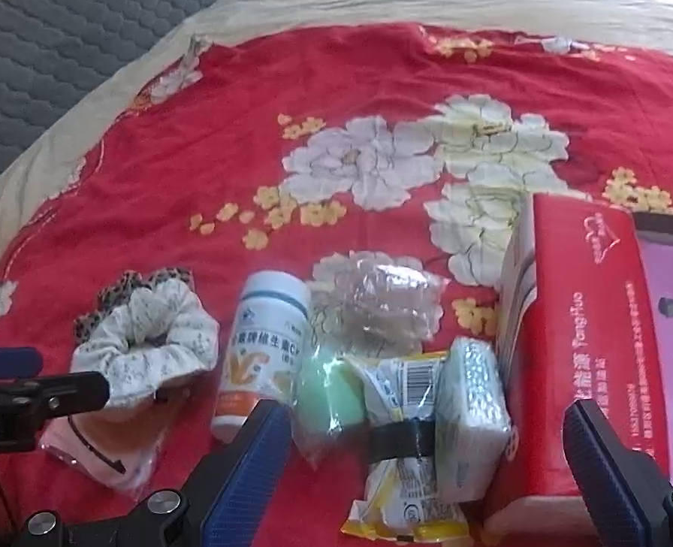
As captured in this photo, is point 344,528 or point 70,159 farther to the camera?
point 70,159

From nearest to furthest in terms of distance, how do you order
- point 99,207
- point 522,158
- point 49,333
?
point 49,333 → point 522,158 → point 99,207

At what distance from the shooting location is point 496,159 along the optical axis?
417mm

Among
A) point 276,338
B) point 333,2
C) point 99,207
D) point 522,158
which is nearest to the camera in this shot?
point 276,338

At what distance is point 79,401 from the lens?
0.19m

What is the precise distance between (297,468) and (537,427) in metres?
0.14

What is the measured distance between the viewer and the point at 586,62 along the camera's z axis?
20.24 inches

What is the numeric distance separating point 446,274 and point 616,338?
0.499ft

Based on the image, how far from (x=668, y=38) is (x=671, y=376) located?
0.75 m

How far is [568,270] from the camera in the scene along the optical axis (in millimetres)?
213

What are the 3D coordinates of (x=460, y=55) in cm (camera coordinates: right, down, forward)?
(15.4, -29.5, 55.9)

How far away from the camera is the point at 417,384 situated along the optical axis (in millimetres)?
240

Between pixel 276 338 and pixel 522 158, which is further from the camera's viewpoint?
pixel 522 158

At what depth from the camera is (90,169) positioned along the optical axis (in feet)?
1.79

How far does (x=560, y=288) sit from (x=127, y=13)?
1017mm

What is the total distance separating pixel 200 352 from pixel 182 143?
0.34m

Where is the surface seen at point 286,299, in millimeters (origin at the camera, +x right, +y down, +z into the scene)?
(-32, 16, 296)

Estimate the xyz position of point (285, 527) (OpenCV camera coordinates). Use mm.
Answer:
(-33, 135, 224)

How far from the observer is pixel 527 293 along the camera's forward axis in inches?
8.44

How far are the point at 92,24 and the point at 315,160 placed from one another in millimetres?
677

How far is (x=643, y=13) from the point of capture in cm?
71.8

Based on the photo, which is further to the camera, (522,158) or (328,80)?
(328,80)

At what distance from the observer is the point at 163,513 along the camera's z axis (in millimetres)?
78
